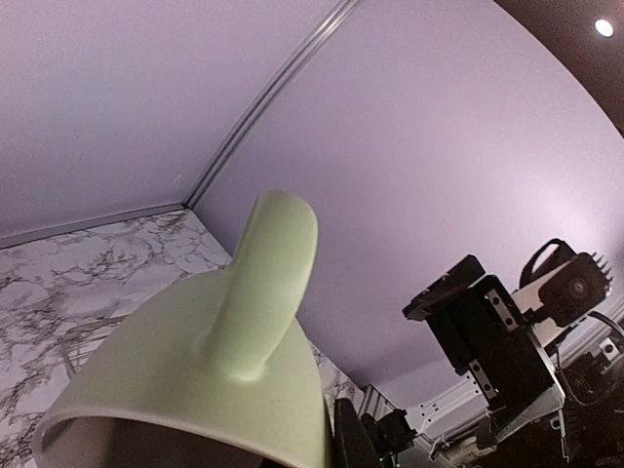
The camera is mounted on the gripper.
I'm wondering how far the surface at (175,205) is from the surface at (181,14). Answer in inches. 21.3in
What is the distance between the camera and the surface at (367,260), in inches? 30.8in
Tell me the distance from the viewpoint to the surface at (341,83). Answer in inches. 28.5in
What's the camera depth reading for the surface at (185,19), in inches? 16.4in
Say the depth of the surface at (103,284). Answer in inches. 20.0in
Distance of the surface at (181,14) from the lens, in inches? 15.9in
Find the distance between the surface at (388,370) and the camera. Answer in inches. 32.2in
